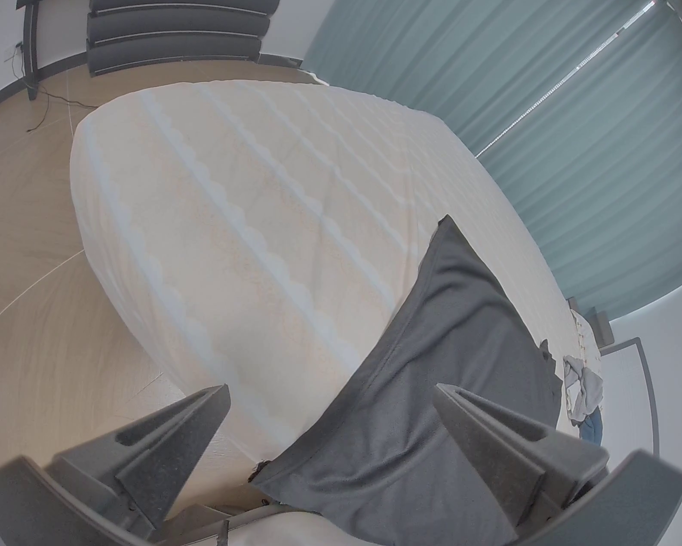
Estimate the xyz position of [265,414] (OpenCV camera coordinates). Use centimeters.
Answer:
(-5.0, 9.3, 12.7)

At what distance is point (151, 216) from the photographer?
133 mm

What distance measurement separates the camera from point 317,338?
0.527 feet

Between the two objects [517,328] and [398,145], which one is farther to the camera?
[398,145]

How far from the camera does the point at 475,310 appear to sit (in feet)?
0.947

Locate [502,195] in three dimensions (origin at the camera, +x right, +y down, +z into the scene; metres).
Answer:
(0.871, -0.424, 1.026)

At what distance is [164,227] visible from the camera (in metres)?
0.135

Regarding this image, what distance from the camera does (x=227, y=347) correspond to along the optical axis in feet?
0.429

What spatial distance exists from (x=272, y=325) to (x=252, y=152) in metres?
0.180

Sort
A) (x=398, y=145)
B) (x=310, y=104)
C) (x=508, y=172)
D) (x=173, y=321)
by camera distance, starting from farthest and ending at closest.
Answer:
(x=508, y=172) > (x=398, y=145) > (x=310, y=104) > (x=173, y=321)

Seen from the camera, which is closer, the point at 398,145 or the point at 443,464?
the point at 443,464

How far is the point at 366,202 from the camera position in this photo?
27.0cm

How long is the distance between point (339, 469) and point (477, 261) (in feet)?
1.200

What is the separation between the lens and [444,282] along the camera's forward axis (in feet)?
0.886

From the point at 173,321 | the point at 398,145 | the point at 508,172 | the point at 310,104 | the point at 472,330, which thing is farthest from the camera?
the point at 508,172

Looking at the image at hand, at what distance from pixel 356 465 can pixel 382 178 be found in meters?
0.346

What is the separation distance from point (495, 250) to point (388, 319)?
1.454 feet

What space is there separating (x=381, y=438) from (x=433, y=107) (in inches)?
71.20

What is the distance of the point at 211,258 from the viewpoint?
145 millimetres

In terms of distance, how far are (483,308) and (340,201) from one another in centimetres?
26.2

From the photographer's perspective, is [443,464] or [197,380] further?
[443,464]

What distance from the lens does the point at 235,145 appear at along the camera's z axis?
20.0 cm

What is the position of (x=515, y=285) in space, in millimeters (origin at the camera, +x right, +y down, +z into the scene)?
(433, 28, 473)
